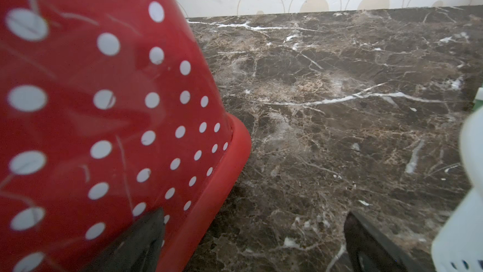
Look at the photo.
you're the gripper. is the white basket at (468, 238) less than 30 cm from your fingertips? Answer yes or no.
yes
